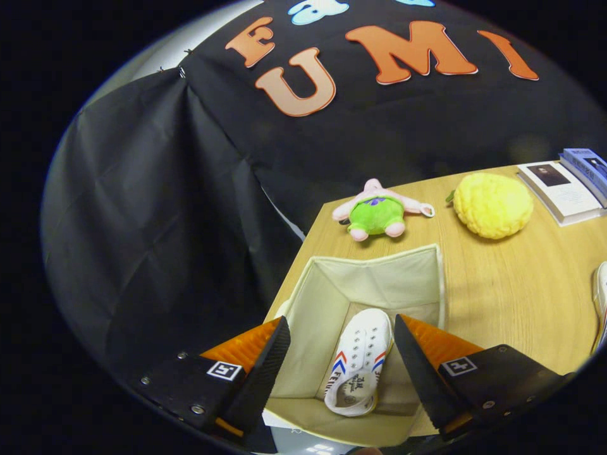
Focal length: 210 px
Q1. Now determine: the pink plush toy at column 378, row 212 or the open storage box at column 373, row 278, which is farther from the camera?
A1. pink plush toy

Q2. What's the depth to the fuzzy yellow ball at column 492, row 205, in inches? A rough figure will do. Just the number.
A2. 10

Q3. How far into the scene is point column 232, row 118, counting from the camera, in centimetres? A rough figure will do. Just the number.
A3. 76

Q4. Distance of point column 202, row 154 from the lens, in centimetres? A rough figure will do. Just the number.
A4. 76

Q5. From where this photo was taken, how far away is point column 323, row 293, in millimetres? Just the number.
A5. 320

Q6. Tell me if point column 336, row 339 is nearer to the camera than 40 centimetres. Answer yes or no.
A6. Yes.

